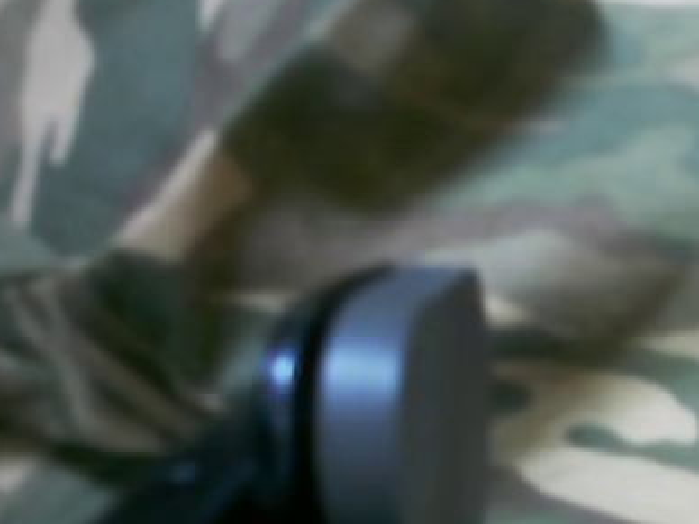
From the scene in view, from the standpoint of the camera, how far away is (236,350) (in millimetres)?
152

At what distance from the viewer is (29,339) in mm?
164

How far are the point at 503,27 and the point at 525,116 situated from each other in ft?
0.046

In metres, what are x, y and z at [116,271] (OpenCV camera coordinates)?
(-0.028, 0.002, 0.143)

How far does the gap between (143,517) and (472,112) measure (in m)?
0.098

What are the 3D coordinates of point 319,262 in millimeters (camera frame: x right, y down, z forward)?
(-3, 0, 157)

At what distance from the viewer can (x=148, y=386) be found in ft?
0.513

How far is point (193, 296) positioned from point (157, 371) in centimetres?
1.4

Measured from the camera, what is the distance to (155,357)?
15.2 cm

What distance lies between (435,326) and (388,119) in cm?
6.9

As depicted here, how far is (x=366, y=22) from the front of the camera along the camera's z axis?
0.148m

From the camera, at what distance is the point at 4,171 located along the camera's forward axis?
0.636 ft

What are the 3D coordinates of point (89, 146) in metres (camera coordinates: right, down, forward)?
(-0.040, -0.018, 0.191)

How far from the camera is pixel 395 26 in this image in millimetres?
149

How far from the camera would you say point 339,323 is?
89mm

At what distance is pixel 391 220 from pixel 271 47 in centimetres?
4.3

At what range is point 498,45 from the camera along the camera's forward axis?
16.5 centimetres

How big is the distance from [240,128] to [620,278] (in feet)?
0.184
